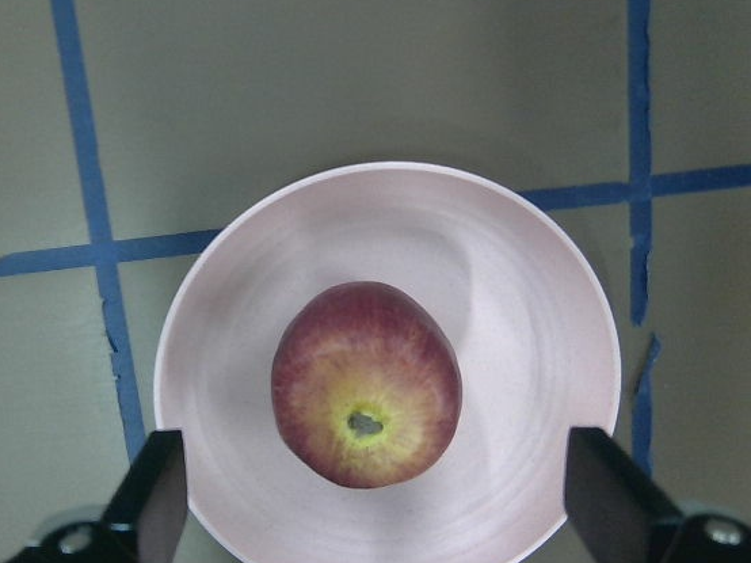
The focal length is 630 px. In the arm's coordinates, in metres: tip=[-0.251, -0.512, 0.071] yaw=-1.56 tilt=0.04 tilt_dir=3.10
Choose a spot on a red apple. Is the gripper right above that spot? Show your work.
Red apple: at (366, 381)
Where the gripper would land: (366, 362)
Error right in the picture: about 0.000 m
Error up in the picture: about -0.007 m
Picture right, in the arm's axes = (cos(yaw), sin(yaw)) = (cos(-1.56), sin(-1.56)) = (0.011, -1.000)
Picture up, in the arm's axes = (-sin(yaw), cos(yaw)) = (1.000, 0.011)
Move = error right * picture right + error up * picture up = 0.000 * (0.011, -1.000) + (-0.007) * (1.000, 0.011) = (-0.007, 0.000) m
Target = tip + move = (-0.251, -0.512) + (-0.007, 0.000) = (-0.258, -0.512) m
Length of the move = sqrt((-0.007)^2 + 0.000^2) = 0.007 m
Lined up (within 0.02 m)? 0.007 < 0.02, so yes
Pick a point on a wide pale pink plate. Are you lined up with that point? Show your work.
Wide pale pink plate: at (514, 295)
Where the gripper would land: (366, 362)
Error right in the picture: about 0.066 m
Error up in the picture: about 0.006 m
Picture right, in the arm's axes = (cos(yaw), sin(yaw)) = (cos(-1.56), sin(-1.56)) = (0.011, -1.000)
Picture up, in the arm's axes = (-sin(yaw), cos(yaw)) = (1.000, 0.011)
Move = error right * picture right + error up * picture up = 0.066 * (0.011, -1.000) + 0.006 * (1.000, 0.011) = (0.007, -0.066) m
Target = tip + move = (-0.251, -0.512) + (0.007, -0.066) = (-0.244, -0.578) m
Length of the move = sqrt(0.007^2 + (-0.066)^2) = 0.066 m
Lined up (within 0.02 m)? 0.066 >= 0.02, so no
